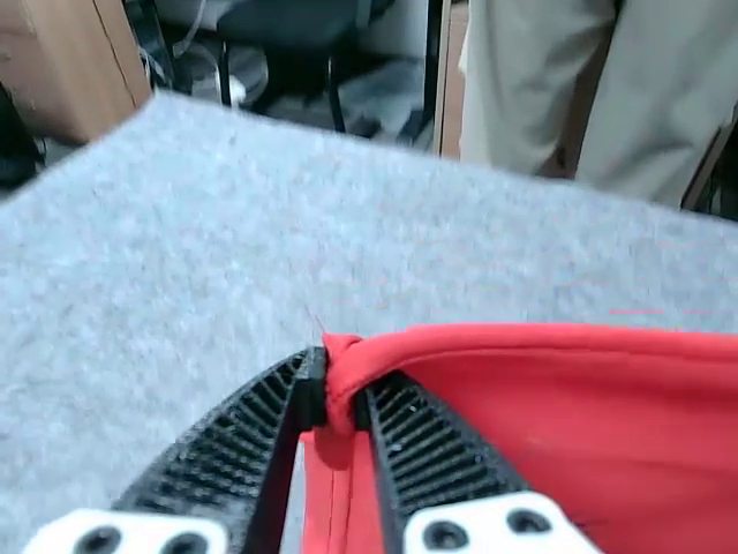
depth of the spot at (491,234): 37.1 centimetres.
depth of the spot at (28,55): 159.7 centimetres.
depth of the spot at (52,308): 36.5 centimetres.
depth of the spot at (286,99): 181.0 centimetres.
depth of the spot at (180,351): 32.6 centimetres.
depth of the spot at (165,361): 32.2 centimetres.
